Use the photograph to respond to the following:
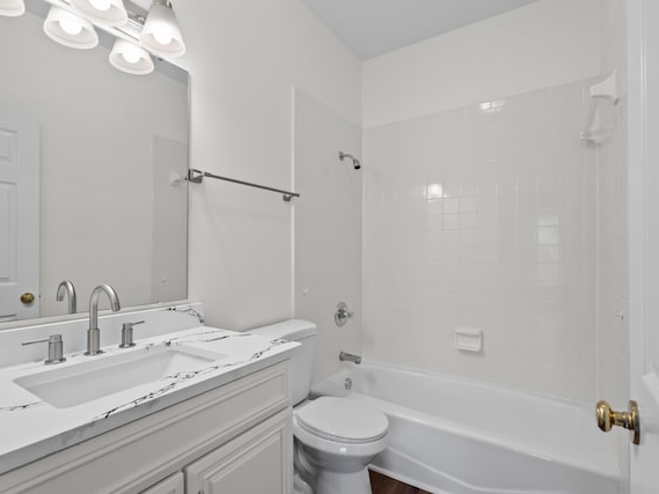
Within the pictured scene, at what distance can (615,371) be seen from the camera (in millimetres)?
1452

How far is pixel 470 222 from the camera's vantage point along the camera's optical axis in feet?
7.55

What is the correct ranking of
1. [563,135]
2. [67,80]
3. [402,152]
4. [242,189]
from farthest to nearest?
[402,152]
[563,135]
[242,189]
[67,80]

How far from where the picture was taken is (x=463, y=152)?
7.62 ft

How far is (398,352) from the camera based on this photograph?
2532 millimetres

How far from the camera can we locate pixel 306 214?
2096mm

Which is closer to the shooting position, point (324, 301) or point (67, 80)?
point (67, 80)

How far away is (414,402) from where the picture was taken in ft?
7.72

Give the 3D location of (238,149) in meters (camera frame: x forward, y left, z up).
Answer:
(1.65, 0.44, 0.47)

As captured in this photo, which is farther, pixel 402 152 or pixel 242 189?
pixel 402 152

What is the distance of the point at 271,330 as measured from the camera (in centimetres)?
167

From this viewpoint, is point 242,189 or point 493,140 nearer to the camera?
point 242,189

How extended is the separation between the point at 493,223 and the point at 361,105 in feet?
4.37

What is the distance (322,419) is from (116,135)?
1.40 metres

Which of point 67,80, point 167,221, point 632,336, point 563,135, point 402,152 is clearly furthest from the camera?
point 402,152

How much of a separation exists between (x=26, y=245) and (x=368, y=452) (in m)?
1.38

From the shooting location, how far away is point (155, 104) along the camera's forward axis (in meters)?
1.32

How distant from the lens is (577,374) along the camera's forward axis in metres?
1.99

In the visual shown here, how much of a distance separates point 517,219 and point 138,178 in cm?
206

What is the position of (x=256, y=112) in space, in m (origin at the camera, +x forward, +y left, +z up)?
(1.76, 0.38, 0.69)

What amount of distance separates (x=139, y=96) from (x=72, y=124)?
11.1 inches

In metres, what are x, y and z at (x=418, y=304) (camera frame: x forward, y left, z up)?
(2.48, -0.62, -0.41)

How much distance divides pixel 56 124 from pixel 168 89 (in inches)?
17.7
